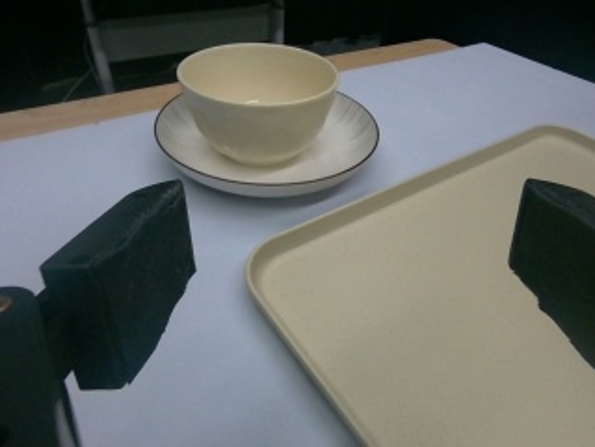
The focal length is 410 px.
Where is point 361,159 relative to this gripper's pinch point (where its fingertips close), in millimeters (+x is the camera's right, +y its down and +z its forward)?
(39, -47, 212)

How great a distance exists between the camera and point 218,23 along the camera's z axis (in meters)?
1.63

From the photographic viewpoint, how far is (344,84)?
0.49m

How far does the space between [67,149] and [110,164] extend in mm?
46

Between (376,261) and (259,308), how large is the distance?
86 mm

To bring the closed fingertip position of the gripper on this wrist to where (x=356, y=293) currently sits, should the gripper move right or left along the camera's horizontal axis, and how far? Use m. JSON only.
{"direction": "right", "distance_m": 0.024}

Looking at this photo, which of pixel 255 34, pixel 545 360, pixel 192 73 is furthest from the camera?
pixel 255 34

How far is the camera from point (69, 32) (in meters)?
1.58

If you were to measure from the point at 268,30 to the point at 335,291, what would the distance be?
1746 millimetres

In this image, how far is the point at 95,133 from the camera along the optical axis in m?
0.37

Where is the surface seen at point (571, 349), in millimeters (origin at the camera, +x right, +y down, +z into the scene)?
(157, 72, 218)

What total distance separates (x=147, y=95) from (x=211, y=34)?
133.4cm

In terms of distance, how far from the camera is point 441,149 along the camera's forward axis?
0.38 metres

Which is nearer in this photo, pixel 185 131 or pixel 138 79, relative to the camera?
pixel 185 131

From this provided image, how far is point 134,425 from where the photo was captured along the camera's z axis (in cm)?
18.7

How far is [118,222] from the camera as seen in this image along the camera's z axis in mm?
79

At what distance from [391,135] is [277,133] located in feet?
0.52

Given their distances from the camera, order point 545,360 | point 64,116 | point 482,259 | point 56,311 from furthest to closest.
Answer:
point 64,116 → point 482,259 → point 545,360 → point 56,311

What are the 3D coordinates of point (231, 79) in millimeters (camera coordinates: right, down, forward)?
(-56, -125, 354)

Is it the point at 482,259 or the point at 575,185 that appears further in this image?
the point at 575,185

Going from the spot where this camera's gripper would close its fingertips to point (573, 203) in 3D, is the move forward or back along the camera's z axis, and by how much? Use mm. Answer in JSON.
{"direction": "back", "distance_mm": 25}

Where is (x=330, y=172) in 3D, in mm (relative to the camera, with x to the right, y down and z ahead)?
(27, -42, 331)

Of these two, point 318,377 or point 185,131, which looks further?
point 185,131

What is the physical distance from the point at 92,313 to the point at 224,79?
0.32m

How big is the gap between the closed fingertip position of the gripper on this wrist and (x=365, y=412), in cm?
12.8

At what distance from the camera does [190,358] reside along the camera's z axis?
0.21 meters

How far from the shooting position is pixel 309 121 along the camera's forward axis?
0.29 meters
